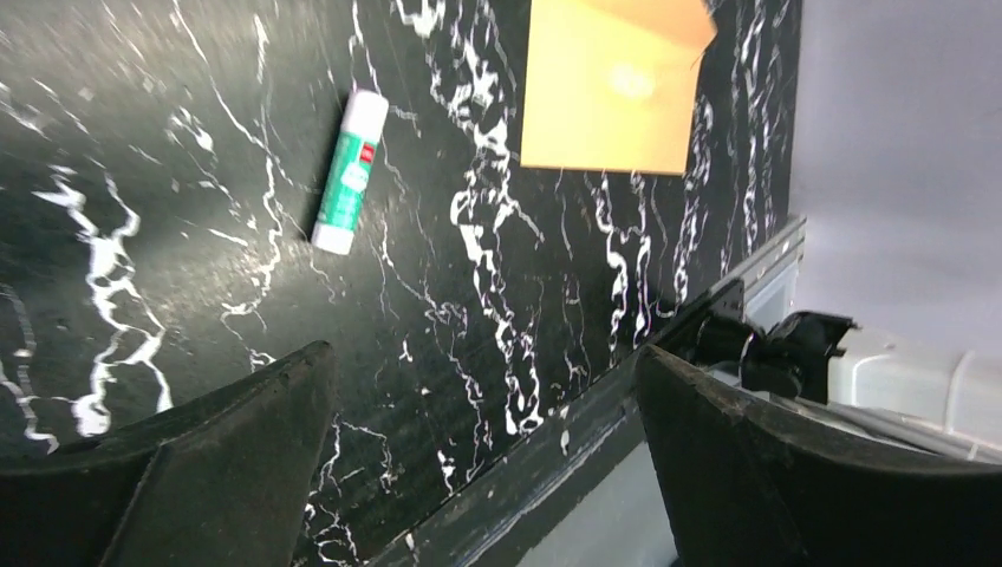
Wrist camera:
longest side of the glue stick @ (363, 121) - 82mm
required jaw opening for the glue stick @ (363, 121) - 19mm
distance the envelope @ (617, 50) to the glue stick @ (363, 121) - 234mm
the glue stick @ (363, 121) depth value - 253mm
